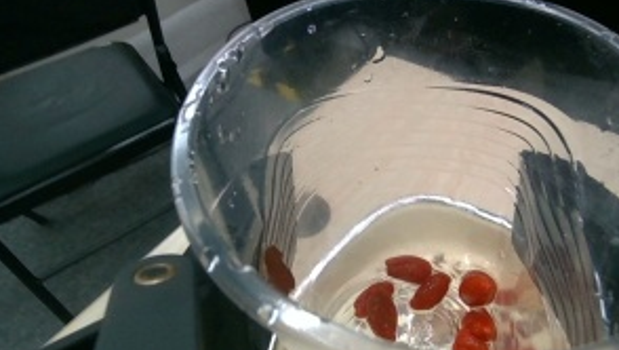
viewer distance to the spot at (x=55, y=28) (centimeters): 75.2
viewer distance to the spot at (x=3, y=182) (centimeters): 85.7
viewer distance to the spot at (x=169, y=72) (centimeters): 97.8
